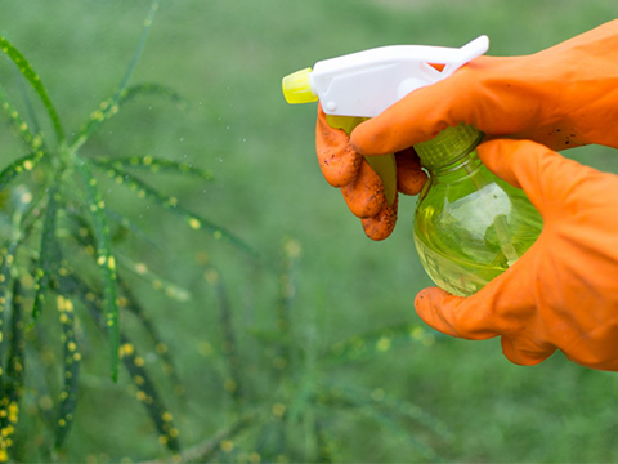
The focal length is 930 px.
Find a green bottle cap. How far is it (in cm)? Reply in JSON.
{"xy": [448, 146], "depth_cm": 52.3}
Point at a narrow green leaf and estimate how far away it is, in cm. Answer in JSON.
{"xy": [103, 262], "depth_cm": 57.0}
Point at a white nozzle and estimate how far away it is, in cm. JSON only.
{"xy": [385, 75], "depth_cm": 50.7}
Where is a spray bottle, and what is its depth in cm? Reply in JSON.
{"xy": [457, 181], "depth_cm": 52.5}
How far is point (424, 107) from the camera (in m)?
0.496
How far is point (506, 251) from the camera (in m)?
0.521
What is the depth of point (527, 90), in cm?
52.1
